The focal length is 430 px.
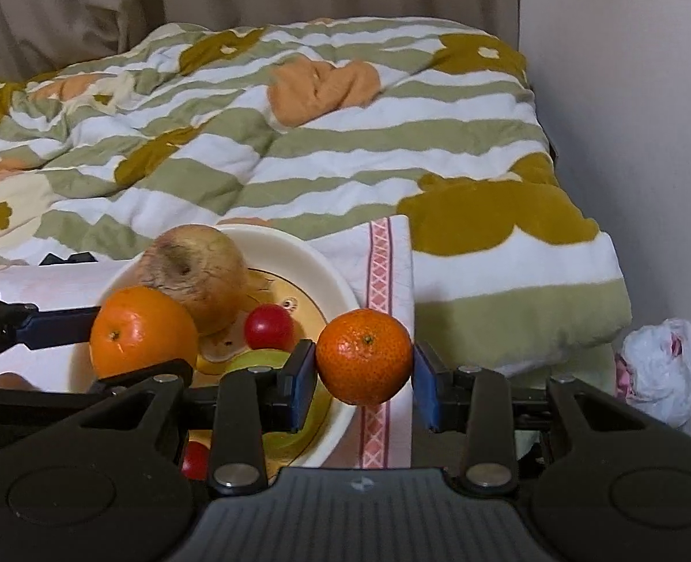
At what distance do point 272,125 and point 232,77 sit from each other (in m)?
0.264

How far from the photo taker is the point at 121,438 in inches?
2.51

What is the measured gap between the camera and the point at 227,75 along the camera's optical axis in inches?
34.84

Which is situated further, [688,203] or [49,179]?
[49,179]

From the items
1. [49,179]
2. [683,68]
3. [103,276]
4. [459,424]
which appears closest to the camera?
[459,424]

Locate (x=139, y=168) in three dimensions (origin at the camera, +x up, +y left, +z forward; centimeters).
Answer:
(19.7, 37.4, 69.6)

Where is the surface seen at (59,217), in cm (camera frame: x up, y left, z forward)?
(10.7, 52.7, 65.9)

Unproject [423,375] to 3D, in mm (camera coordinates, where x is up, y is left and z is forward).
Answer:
(-27, -22, 120)

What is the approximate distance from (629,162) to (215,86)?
0.851 metres

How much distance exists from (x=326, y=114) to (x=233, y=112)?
17.2 cm

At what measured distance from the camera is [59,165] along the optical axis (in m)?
0.743

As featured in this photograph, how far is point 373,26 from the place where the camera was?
0.982m

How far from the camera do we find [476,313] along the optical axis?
0.404 metres

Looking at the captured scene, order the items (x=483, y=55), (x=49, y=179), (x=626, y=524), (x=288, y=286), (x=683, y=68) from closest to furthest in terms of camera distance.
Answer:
1. (x=626, y=524)
2. (x=288, y=286)
3. (x=683, y=68)
4. (x=49, y=179)
5. (x=483, y=55)

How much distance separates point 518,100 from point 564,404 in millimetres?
756

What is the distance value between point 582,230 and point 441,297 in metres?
0.169

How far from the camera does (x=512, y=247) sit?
1.323 feet

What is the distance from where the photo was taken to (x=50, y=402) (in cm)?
11.7

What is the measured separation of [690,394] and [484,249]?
38.2 cm

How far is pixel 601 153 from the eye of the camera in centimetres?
70.0

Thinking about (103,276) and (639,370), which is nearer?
(103,276)

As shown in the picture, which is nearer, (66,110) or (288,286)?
(288,286)

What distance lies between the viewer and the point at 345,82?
2.506 ft
